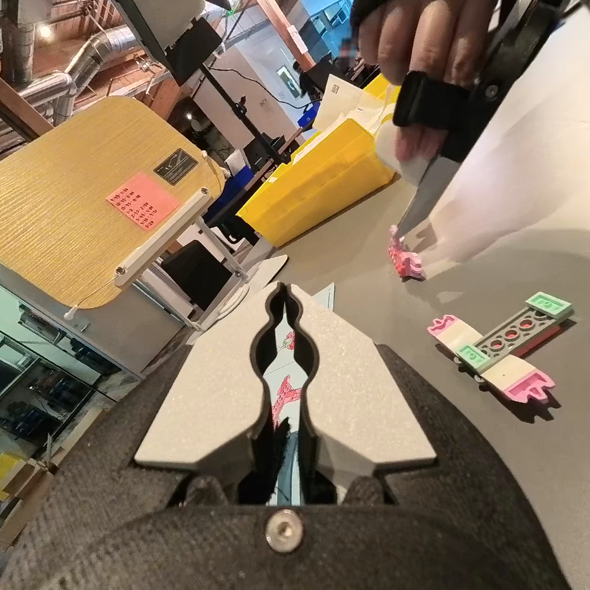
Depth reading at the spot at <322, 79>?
About 7.3 ft.
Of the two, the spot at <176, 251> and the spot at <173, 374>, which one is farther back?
The spot at <176, 251>.
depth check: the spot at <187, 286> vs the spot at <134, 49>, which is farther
The spot at <134, 49>.
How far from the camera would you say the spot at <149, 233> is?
About 1.6 ft.
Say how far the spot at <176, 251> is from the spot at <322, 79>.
About 6.0 ft.
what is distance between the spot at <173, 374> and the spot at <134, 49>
About 17.9 ft.
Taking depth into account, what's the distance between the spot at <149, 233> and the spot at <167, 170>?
About 0.4 ft.
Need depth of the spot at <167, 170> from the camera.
About 1.7 ft.
